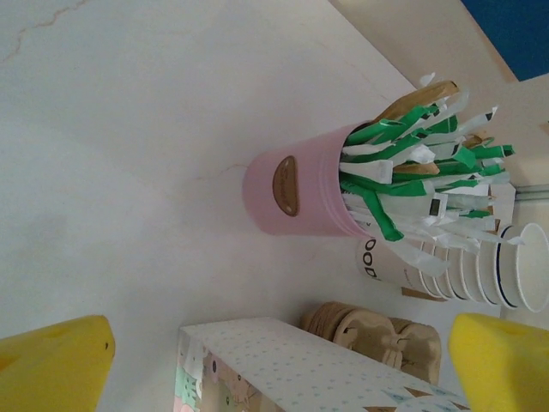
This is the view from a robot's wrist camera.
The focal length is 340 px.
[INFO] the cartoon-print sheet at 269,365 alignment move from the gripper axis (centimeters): left: 0.6, down: 13.7
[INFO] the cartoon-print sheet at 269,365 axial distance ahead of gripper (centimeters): 9.9
